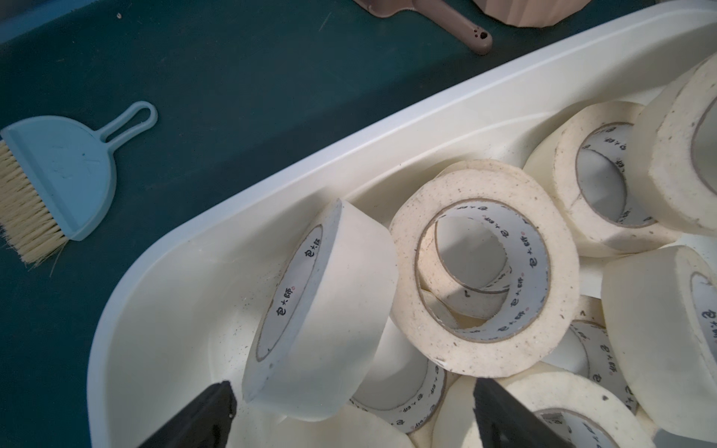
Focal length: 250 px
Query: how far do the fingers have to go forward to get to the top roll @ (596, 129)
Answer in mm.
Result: 151
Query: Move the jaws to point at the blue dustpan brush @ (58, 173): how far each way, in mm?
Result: left 264 / up 33
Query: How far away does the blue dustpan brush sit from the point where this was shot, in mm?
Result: 223
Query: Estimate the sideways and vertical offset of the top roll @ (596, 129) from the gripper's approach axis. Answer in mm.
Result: right 193 / up 68
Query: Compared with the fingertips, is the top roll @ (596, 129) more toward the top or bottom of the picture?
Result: top
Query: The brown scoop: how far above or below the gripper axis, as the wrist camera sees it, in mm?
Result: up 140
